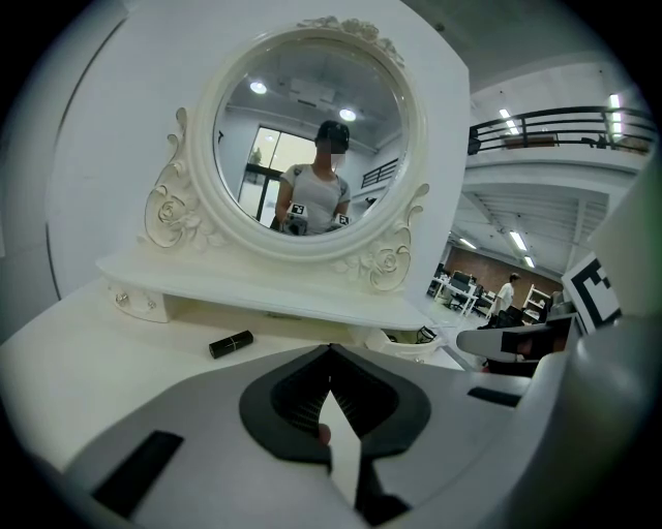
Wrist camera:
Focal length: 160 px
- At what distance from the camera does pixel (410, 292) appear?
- Depth: 0.477m.
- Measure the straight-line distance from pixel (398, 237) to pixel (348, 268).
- Straight line: 0.152m.
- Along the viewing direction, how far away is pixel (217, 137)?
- Looks like 0.240m.
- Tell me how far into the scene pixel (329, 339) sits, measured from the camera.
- Roughly 0.327m.
